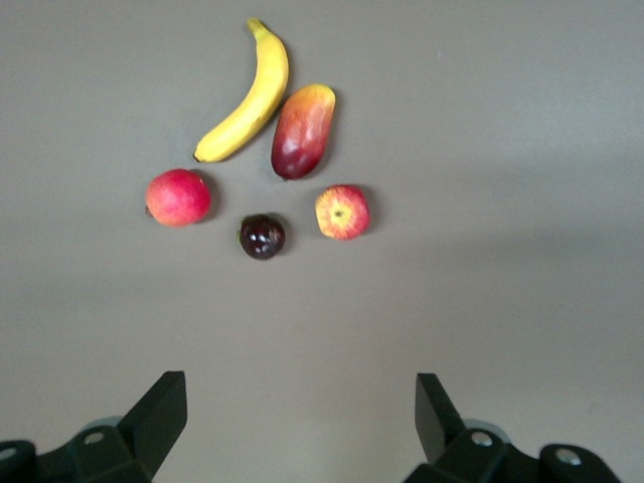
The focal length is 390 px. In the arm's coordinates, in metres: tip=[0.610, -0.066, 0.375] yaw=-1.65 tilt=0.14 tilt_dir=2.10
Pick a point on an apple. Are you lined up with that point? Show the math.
Apple: pixel (342, 212)
Going straight down, the gripper lands at: (350, 243)
Error right in the image ≈ -0.005 m
Error up in the image ≈ 0.048 m
Image right, in the arm's axes = (cos(yaw), sin(yaw)) = (cos(-1.65), sin(-1.65)) = (-0.079, -0.997)
Image up, in the arm's axes = (-sin(yaw), cos(yaw)) = (0.997, -0.079)
Move = error right * image right + error up * image up = -0.005 * (-0.079, -0.997) + 0.048 * (0.997, -0.079) = (0.048, 0.001) m
New position = tip + move = (0.610, -0.066) + (0.048, 0.001) = (0.658, -0.065) m
Distance to move = sqrt(0.048^2 + 0.001^2) = 0.048 m
Lined up (within 0.02 m)? 0.048 >= 0.02, so no
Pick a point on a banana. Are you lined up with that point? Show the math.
Banana: pixel (247, 100)
Going straight down, the gripper lands at: (350, 243)
Error right in the image ≈ -0.123 m
Error up in the image ≈ 0.188 m
Image right, in the arm's axes = (cos(yaw), sin(yaw)) = (cos(-1.65), sin(-1.65)) = (-0.079, -0.997)
Image up, in the arm's axes = (-sin(yaw), cos(yaw)) = (0.997, -0.079)
Move = error right * image right + error up * image up = -0.123 * (-0.079, -0.997) + 0.188 * (0.997, -0.079) = (0.197, 0.108) m
New position = tip + move = (0.610, -0.066) + (0.197, 0.108) = (0.807, 0.042) m
Distance to move = sqrt(0.197^2 + 0.108^2) = 0.225 m
Lined up (within 0.02 m)? 0.225 >= 0.02, so no
